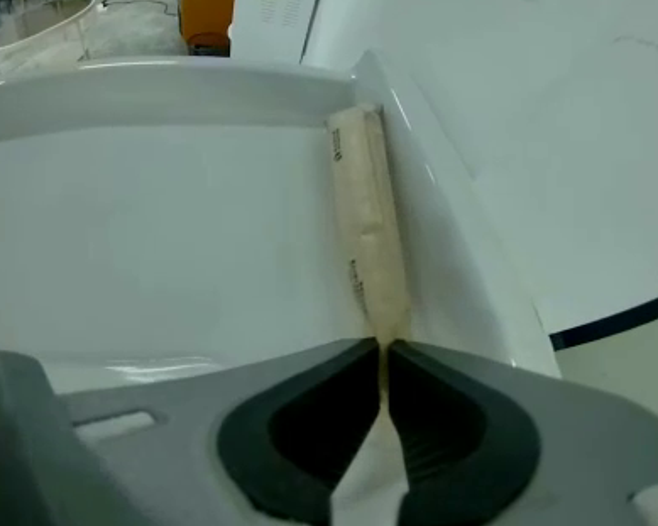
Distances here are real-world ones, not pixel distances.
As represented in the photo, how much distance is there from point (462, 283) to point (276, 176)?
0.128 meters

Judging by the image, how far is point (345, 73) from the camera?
0.580ft

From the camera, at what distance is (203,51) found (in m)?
1.014

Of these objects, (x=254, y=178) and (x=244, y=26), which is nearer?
(x=254, y=178)

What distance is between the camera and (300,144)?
0.575 ft

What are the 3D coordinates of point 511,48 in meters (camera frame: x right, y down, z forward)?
(0.094, -0.113, 0.084)

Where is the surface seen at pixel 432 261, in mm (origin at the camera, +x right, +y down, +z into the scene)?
(50, 0, 119)

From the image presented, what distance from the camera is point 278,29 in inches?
23.13

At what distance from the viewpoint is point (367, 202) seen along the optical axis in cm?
12.5

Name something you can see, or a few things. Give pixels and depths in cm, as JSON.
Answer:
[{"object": "long flat beige packet", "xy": [366, 224], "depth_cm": 12.4}]

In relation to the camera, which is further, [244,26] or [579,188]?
[244,26]

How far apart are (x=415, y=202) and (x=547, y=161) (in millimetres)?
69

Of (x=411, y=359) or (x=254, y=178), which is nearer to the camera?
(x=411, y=359)

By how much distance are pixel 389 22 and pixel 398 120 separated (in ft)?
0.631

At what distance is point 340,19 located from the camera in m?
0.356

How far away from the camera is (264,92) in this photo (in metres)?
0.167

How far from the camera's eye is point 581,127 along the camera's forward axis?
63 millimetres

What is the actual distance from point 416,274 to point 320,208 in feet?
0.236
